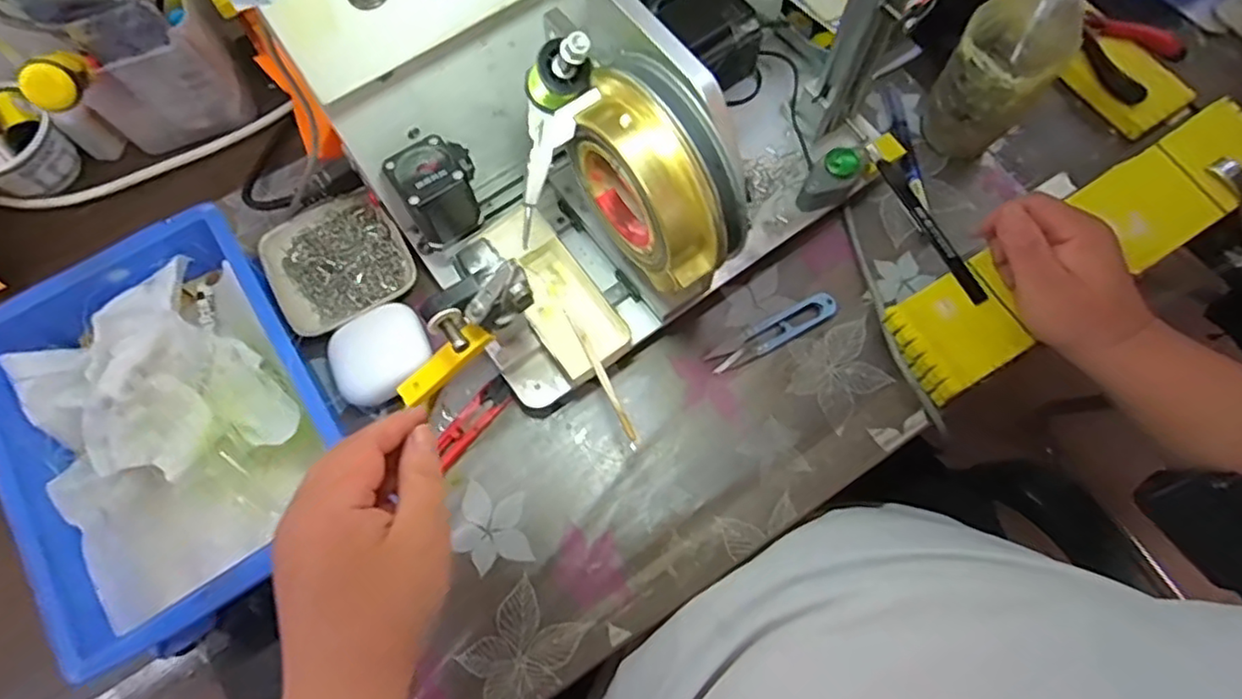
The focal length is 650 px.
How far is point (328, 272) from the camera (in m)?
0.475
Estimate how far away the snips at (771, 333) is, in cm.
47.2
